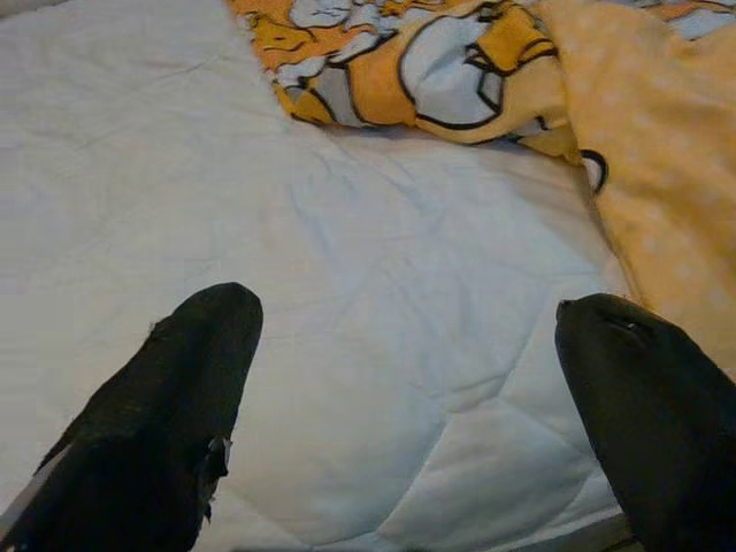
is the point at x=447, y=314 further away than 5 inches from cam
(A) No
(B) Yes
(B) Yes
Distance from camera to the point at x=690, y=436: does it exceed 1.4 inches?
(A) Yes
(B) No
(A) Yes
Next, the distance between the point at x=124, y=129 and the point at x=690, y=436.
(A) 42 inches
(B) 24 inches
(B) 24 inches
What's the camera depth reading for the point at x=574, y=323?
(A) 4 inches
(B) 14 inches
(C) 6 inches
(D) 9 inches
(A) 4 inches
Please report the distance between the lens and the point at x=352, y=52.
(A) 18 inches
(B) 9 inches
(A) 18 inches
Please tell me the depth of the point at x=265, y=270 as seen from the camera.
(A) 21 inches
(B) 14 inches
(B) 14 inches
How far does the point at x=574, y=368 sit from the point at x=447, y=314?
(A) 9 inches
(B) 4 inches
(C) 18 inches
(A) 9 inches
